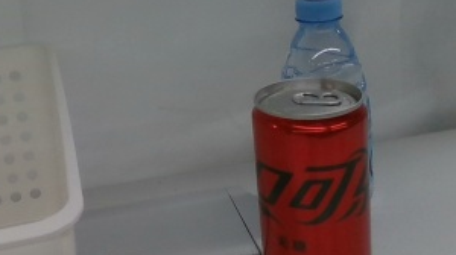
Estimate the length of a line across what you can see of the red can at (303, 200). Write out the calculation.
Actual span ≈ 4.9 cm
Edges: (260, 202), (368, 198)
Span in the image = √((368 - 260)² + (202 - 198)²) = 108 px
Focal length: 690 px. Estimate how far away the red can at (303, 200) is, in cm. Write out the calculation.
Depth = focal length × actual span / span in the image = 690 × 4.9 / 108 = 31.3 cm
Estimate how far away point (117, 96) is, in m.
0.571
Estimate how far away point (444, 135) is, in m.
0.560
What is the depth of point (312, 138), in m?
0.304
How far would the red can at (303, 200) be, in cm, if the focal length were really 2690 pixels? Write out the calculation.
Depth = focal length × actual span / span in the image = 2690 × 4.9 / 108 = 122.0 cm
